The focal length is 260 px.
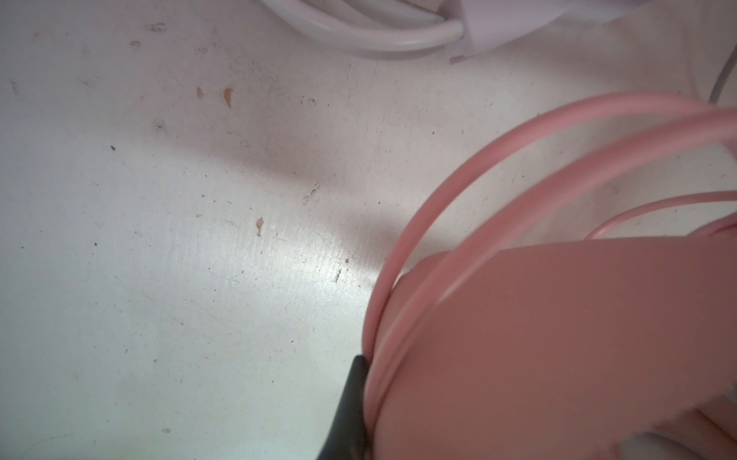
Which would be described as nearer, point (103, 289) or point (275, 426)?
point (103, 289)

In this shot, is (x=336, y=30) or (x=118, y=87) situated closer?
(x=336, y=30)

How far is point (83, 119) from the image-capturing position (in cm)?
11.7

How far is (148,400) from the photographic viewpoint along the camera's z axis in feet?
0.57

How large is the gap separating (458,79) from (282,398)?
0.23 m

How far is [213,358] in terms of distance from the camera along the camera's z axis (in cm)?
17.3

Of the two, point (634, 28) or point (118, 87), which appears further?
point (634, 28)

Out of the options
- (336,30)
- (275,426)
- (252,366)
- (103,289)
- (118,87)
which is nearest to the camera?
(336,30)

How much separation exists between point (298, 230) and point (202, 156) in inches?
2.35

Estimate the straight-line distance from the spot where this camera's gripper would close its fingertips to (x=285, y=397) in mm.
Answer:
140

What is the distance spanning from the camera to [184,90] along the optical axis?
0.12m

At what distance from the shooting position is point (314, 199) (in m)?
0.15

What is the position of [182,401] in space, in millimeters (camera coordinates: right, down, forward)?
(-132, 116, 180)

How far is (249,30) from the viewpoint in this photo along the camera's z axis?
117 mm

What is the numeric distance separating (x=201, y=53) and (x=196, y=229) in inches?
3.23

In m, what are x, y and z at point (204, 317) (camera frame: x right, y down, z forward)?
(-0.104, 0.054, 0.161)

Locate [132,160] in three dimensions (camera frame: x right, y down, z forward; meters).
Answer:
(-0.116, -0.030, 0.126)

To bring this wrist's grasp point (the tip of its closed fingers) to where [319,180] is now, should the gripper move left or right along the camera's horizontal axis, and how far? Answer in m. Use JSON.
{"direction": "left", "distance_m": 0.028}

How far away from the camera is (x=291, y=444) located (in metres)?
0.22

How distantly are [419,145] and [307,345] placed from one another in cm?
14.7

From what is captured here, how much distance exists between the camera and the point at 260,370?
0.601 feet

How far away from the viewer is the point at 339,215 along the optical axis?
155 millimetres

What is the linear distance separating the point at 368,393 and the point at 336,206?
104 millimetres

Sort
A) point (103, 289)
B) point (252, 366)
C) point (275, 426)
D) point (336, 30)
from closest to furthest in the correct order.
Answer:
1. point (336, 30)
2. point (103, 289)
3. point (252, 366)
4. point (275, 426)

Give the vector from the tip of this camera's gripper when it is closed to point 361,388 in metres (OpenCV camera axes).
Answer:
(-0.002, -0.007, -0.020)

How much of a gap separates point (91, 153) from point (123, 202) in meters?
0.02

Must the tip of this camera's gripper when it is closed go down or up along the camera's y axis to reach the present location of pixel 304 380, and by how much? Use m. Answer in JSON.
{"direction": "down", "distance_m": 0.058}
